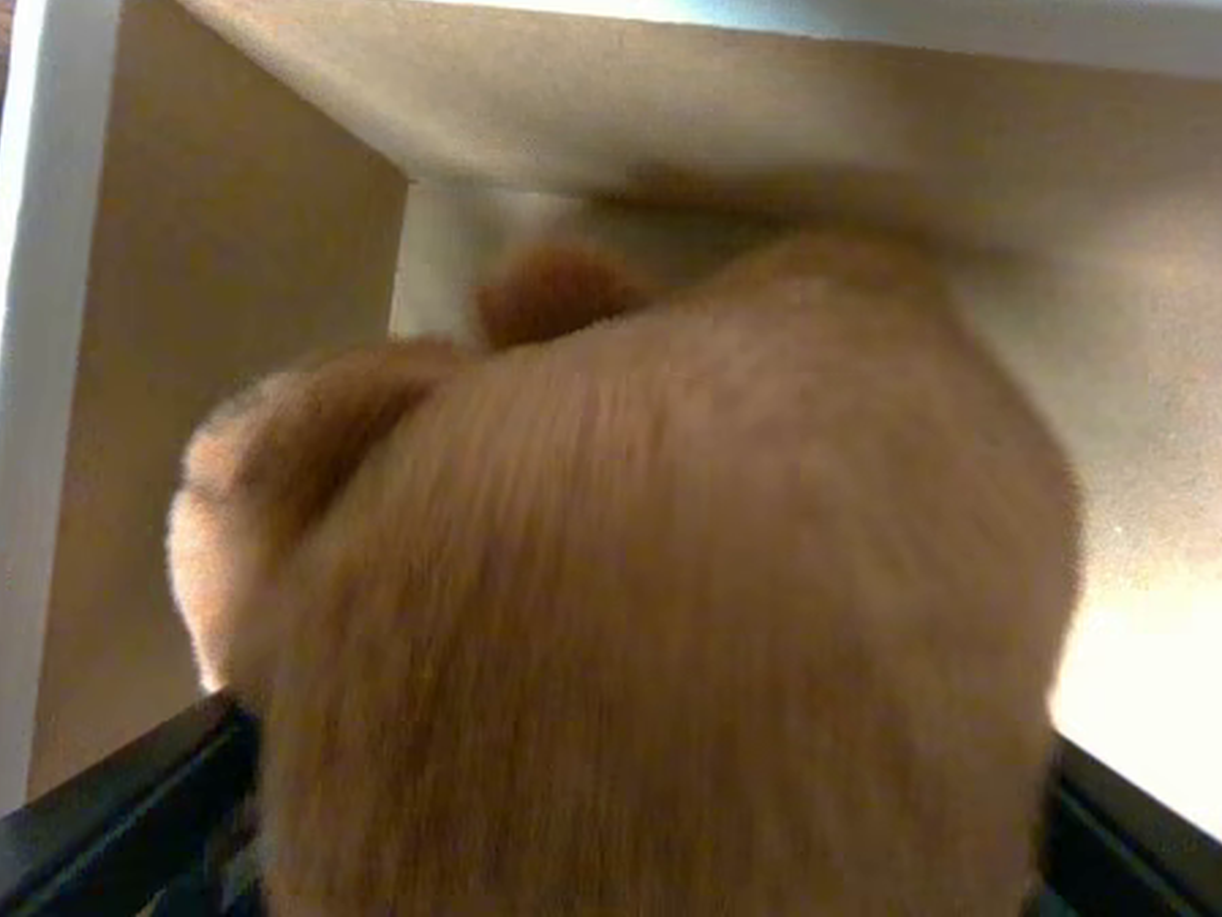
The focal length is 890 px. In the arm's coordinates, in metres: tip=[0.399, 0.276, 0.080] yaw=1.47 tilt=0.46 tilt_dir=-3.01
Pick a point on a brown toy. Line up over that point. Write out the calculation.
Brown toy: at (621, 575)
Going straight down, the gripper lands at: (616, 747)
Error right in the picture ≈ 0.003 m
Error up in the picture ≈ 0.022 m
Picture right, in the arm's axes = (cos(yaw), sin(yaw)) = (cos(1.47), sin(1.47)) = (0.101, 0.995)
Picture up, in the arm's axes = (-sin(yaw), cos(yaw)) = (-0.995, 0.101)
Move = error right × picture right + error up × picture up = 0.003 × (0.101, 0.995) + 0.022 × (-0.995, 0.101) = (-0.022, 0.005) m
New position = tip + move = (0.399, 0.276) + (-0.022, 0.005) = (0.377, 0.281) m
Distance to move = √((-0.022)² + 0.005²) = 0.023 m
Lined up before the move (within 0.02 m)? 0.023 ≥ 0.02, so no
